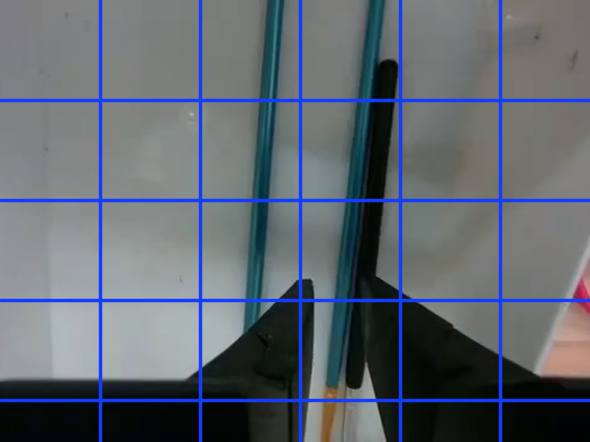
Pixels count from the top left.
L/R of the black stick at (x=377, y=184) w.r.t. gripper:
right
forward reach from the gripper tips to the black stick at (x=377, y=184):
2.1 cm
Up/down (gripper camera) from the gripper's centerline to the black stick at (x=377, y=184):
up
